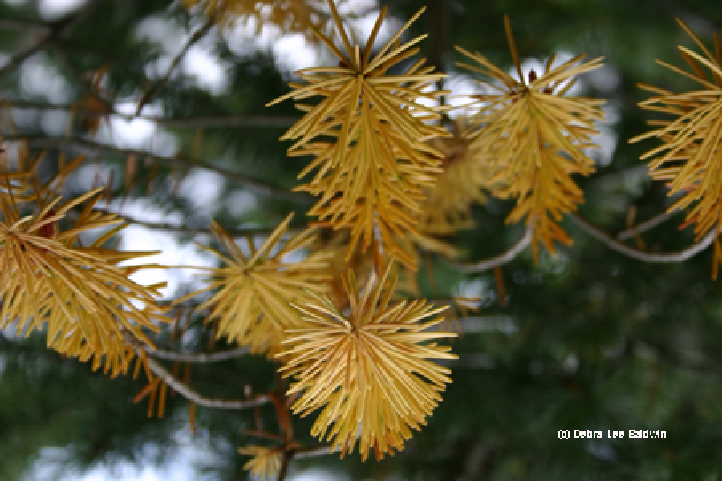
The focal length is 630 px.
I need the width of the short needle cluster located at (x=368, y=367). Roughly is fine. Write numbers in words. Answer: fifty-two millimetres
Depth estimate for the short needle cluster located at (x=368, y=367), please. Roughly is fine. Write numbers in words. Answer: one hundred eighty-nine millimetres
